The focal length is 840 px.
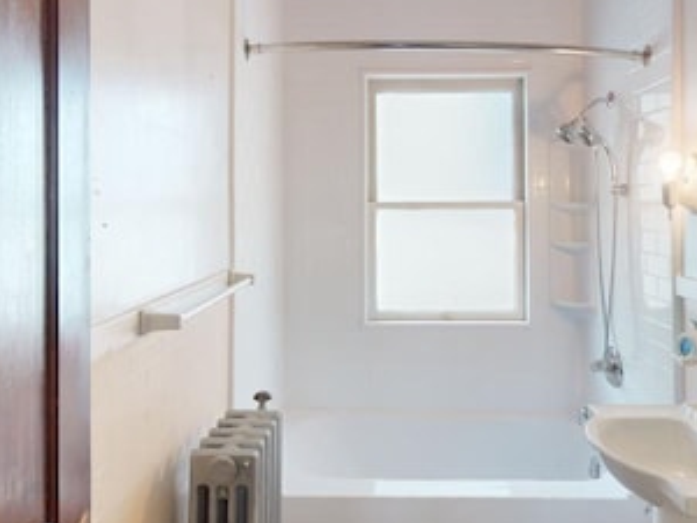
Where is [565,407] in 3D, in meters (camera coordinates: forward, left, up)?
(4.10, -1.08, -0.73)

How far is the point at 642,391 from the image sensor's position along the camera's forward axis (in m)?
3.15

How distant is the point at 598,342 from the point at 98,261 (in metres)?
2.76

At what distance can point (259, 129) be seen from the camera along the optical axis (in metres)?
3.50

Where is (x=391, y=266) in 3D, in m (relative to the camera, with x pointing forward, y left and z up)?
(4.30, -0.22, -0.03)

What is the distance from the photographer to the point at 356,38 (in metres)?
4.19

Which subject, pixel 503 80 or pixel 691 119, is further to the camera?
pixel 503 80

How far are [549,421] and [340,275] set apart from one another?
4.10 feet

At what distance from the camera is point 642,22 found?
322cm

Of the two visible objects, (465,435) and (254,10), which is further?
(465,435)

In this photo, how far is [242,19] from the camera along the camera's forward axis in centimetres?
309

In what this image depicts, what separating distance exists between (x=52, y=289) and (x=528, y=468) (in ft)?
11.3

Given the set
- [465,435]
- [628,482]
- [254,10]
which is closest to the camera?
[628,482]

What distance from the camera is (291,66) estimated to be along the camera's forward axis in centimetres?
420

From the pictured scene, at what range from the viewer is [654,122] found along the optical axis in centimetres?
306

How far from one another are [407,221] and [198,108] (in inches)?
79.5

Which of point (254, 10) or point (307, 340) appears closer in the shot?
point (254, 10)

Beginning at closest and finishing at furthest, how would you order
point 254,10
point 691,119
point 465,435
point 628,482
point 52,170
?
point 52,170 → point 628,482 → point 691,119 → point 254,10 → point 465,435

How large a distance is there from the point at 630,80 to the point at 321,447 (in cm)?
212

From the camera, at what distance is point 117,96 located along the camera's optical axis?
169cm

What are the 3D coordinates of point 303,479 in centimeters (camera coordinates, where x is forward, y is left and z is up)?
(305, 16, -80)

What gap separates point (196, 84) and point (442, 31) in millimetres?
2083

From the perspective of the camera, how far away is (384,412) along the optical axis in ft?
13.6
